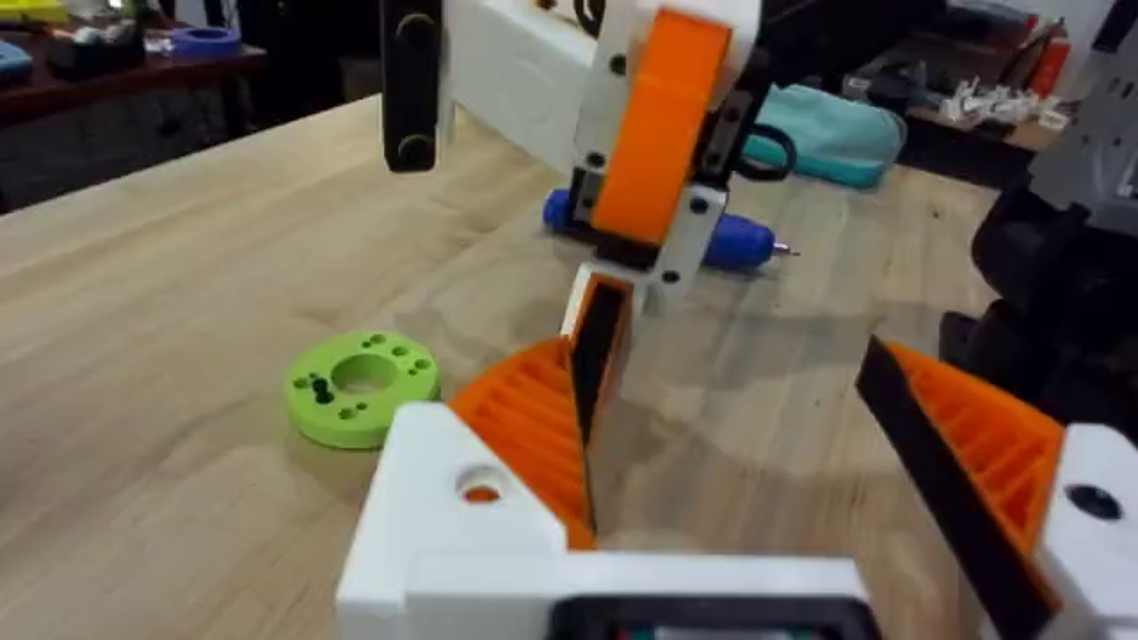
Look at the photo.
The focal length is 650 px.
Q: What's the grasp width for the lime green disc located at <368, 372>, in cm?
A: ~7.9 cm
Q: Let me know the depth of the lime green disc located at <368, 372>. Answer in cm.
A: ~37.7 cm
